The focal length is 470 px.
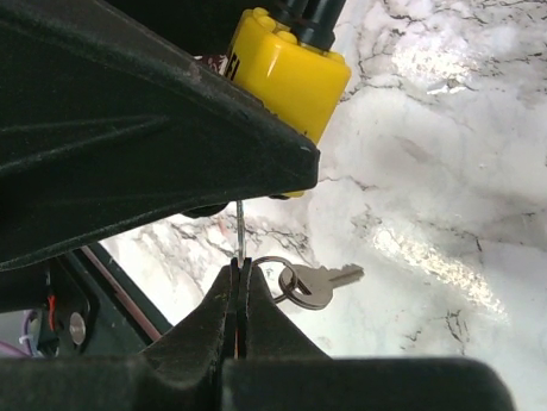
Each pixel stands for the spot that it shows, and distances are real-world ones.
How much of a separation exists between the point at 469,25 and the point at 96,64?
168mm

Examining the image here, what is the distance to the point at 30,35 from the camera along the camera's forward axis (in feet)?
0.220

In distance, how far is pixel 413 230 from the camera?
0.692 ft

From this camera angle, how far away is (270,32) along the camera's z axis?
0.335ft

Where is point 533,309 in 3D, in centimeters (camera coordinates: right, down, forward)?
(9.9, 3.9, 17.7)

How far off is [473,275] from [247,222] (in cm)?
13.5

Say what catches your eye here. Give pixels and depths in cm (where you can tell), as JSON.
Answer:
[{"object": "padlock", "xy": [289, 72], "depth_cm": 10.2}, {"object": "spare key", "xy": [321, 282]}]

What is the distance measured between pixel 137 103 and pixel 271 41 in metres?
0.033

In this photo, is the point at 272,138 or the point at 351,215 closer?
the point at 272,138

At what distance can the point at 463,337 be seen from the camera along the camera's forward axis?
0.195 m

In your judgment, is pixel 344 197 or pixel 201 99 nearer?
pixel 201 99

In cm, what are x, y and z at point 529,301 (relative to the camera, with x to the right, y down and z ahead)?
(9.8, 3.7, 17.8)

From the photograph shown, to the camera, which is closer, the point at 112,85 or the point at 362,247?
the point at 112,85

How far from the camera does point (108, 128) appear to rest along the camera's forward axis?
0.086m

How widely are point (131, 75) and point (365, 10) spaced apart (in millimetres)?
178

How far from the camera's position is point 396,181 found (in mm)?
216

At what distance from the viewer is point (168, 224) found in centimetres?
34.0

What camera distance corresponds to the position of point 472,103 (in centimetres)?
19.3
